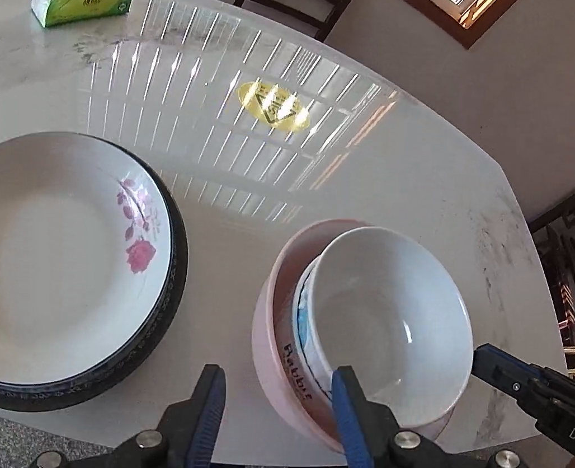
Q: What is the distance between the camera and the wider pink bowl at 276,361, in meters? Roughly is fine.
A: 0.15
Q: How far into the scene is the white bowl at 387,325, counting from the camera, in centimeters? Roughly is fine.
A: 21
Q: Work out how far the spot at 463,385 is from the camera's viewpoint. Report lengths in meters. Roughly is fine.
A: 0.16
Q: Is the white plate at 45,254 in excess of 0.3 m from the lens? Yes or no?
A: No
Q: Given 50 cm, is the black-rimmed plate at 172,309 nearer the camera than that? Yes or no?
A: Yes
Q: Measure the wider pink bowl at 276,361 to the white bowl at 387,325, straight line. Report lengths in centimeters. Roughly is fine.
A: 9
